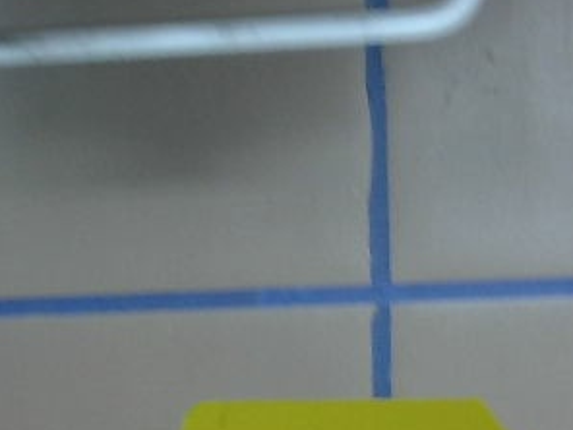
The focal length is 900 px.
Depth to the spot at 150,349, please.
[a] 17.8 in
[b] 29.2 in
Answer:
[a] 17.8 in
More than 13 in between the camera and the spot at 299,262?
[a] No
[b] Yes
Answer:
[b] Yes
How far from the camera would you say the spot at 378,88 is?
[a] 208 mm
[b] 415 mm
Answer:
[b] 415 mm
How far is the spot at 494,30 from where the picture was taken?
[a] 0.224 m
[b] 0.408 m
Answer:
[b] 0.408 m
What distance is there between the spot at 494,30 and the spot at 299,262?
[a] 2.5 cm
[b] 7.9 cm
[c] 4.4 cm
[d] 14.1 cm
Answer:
[d] 14.1 cm
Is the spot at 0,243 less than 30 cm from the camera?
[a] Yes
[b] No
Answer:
[b] No
